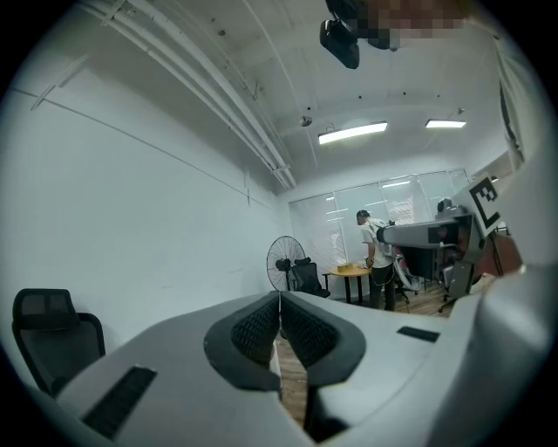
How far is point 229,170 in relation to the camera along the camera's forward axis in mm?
1805

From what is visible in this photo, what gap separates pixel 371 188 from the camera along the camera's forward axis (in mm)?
2720

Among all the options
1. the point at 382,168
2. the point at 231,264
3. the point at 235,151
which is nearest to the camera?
the point at 231,264

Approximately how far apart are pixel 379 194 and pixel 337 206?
3.532 ft

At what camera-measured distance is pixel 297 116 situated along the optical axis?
237.4cm

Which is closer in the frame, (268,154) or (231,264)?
(231,264)

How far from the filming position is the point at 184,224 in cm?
101.1

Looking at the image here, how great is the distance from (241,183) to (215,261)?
130.0 centimetres

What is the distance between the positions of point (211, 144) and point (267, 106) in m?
1.532

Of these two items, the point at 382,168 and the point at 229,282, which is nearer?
the point at 229,282

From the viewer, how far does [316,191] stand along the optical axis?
3182 mm

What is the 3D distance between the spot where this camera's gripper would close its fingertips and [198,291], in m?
1.249

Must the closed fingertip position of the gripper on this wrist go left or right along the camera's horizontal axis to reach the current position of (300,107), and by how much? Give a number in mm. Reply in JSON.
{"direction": "right", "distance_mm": 348}

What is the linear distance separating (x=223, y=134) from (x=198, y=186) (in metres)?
1.181

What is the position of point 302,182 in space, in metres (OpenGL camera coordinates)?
(0.609, 1.113, -3.349)

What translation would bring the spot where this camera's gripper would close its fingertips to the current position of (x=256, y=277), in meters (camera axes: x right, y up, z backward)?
(-0.343, -0.746, -1.780)

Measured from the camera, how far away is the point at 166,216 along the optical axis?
0.867m

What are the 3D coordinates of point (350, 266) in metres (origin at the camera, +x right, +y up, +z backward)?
(1.297, -0.777, -2.175)

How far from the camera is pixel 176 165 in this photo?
98.8cm

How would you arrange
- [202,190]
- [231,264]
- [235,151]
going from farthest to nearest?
[235,151], [231,264], [202,190]

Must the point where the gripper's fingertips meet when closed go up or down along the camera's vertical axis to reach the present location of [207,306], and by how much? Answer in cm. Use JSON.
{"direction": "down", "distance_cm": 70.6}

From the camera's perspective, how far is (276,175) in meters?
2.722

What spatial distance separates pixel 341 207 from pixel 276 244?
6.250ft

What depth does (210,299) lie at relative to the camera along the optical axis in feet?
3.499

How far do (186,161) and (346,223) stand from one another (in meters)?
3.136

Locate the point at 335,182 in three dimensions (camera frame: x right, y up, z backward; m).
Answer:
(1.390, 1.023, -3.033)

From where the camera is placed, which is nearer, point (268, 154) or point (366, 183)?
point (268, 154)
